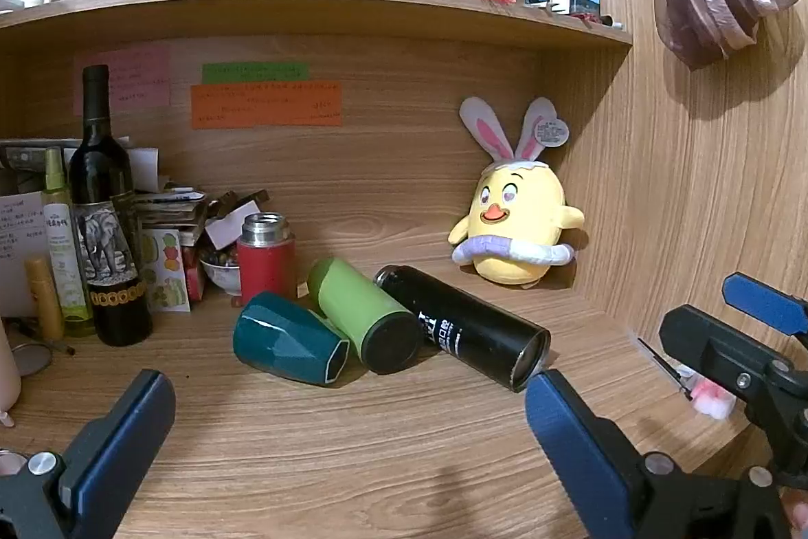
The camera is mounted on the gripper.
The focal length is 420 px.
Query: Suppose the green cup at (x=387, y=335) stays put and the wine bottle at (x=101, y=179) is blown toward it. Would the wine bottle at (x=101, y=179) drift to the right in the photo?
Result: Yes
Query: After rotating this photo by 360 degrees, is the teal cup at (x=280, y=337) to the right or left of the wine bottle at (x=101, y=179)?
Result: Right
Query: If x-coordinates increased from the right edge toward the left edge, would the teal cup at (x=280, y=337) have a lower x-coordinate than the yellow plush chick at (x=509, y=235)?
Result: No
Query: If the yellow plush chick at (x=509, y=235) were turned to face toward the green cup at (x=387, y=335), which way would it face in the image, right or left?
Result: Left
